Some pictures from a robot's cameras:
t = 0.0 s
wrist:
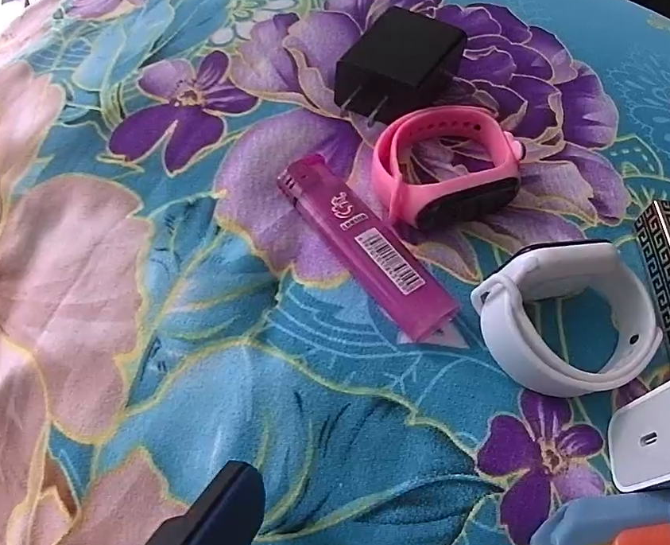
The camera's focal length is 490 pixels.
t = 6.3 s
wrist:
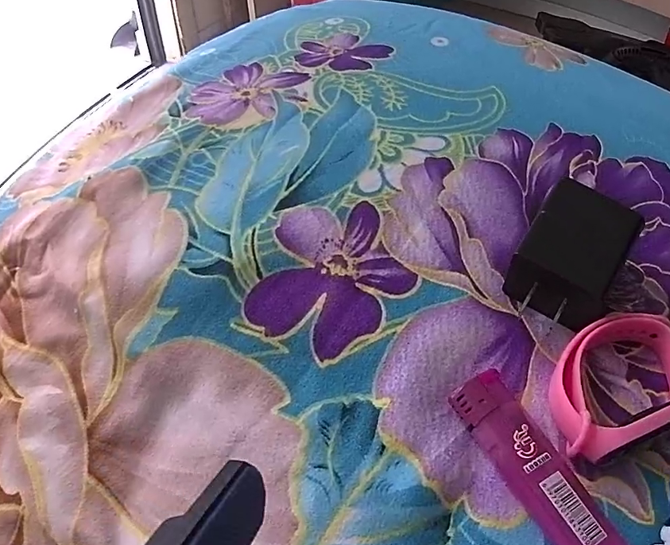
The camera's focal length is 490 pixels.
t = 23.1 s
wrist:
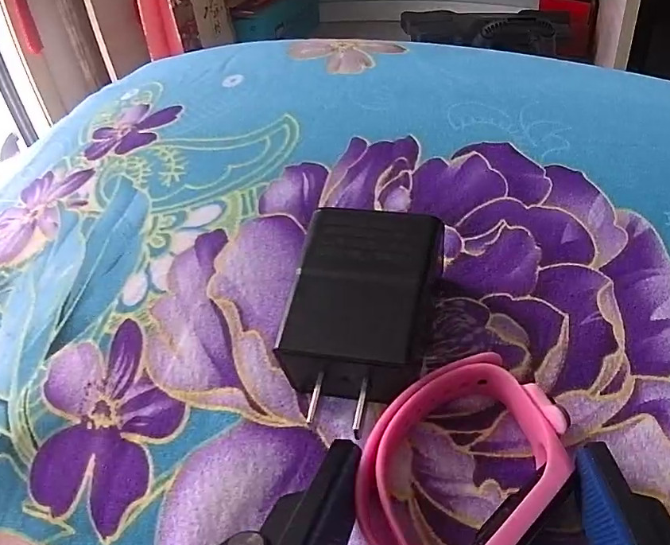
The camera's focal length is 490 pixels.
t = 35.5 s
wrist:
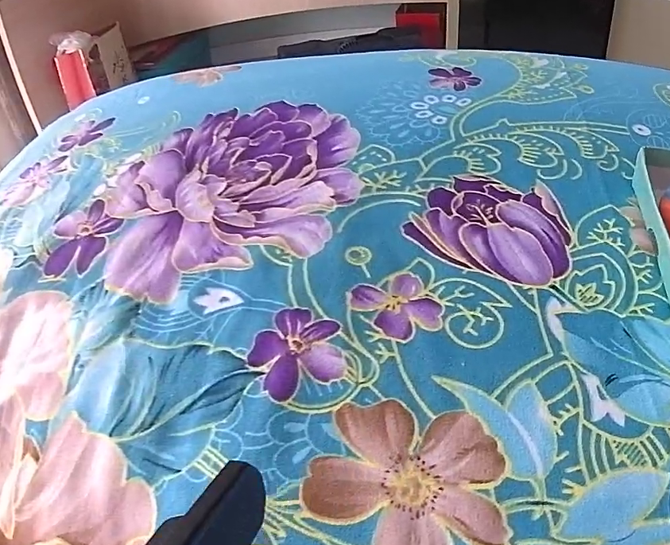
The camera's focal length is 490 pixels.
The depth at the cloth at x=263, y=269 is ten inches.
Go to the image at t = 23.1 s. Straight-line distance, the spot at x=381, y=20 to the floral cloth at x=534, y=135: fifty-seven inches.
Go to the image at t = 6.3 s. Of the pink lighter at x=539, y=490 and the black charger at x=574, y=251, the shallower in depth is the pink lighter.
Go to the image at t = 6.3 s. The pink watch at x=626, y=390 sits six inches from the camera.
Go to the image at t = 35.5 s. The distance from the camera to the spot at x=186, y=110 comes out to seventeen inches.
